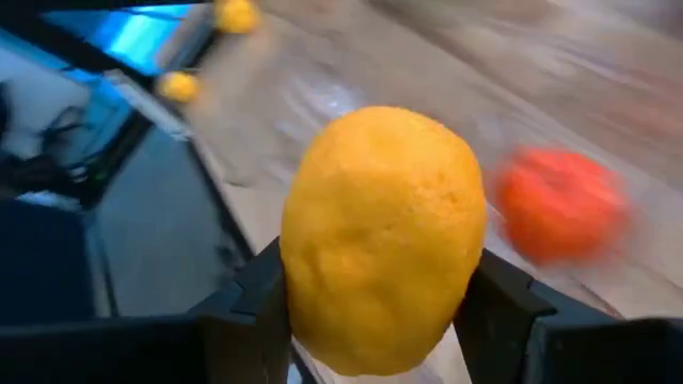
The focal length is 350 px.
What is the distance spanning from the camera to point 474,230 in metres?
0.077

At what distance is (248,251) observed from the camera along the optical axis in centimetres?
43.3

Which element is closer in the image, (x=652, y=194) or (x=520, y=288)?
(x=520, y=288)

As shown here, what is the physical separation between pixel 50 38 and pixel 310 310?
634 mm

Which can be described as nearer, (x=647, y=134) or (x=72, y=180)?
(x=647, y=134)

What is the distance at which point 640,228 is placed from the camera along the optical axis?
0.245 meters

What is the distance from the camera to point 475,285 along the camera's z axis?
0.080 m

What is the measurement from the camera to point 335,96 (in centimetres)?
43.0

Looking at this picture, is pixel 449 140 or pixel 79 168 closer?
pixel 449 140

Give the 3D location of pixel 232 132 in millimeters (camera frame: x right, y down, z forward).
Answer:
(-174, -92, 517)

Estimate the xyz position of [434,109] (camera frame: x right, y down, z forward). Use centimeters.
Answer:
(8.9, -8.7, 35.4)

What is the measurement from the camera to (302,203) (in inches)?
3.21

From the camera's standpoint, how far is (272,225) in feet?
1.392

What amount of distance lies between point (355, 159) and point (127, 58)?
673mm

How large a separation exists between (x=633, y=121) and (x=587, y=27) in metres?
0.097

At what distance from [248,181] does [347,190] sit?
1.367 ft

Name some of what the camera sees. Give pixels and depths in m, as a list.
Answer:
- yellow-orange fruit (381, 280): 0.075 m

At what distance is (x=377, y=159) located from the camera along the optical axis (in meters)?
0.075
